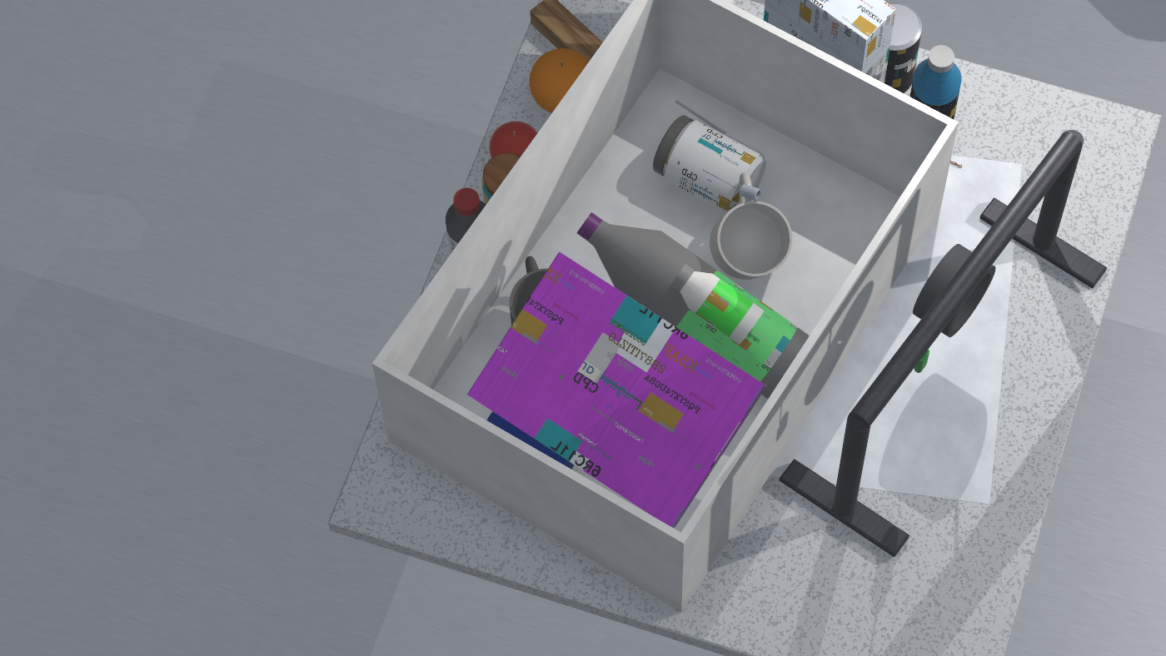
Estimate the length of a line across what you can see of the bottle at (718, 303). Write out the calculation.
True size ≈ 10.2 cm
Edges: (678, 274), (752, 327)
Size in the image = √((752 − 678)² + (327 − 274)²) = 91 px
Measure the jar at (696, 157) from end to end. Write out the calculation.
True size ≈ 10.4 cm
Edges: (662, 139), (738, 180)
Size in the image = √((738 − 662)² + (180 − 139)²) = 86 px
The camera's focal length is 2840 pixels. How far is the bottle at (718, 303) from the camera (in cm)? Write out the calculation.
Distance from the camera = focal length × true size / size in the image = 2840 × 10.2 / 91 = 318.3 cm
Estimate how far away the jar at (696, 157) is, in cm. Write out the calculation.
Distance from the camera = focal length × true size / size in the image = 2840 × 10.4 / 86 = 343.4 cm
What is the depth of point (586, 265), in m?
3.40
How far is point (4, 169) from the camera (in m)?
4.19
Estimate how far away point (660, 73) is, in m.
3.51
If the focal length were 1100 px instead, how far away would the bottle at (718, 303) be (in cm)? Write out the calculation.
Distance from the camera = focal length × true size / size in the image = 1100 × 10.2 / 91 = 123.3 cm
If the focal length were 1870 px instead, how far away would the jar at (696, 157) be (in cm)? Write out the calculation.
Distance from the camera = focal length × true size / size in the image = 1870 × 10.4 / 86 = 226.1 cm
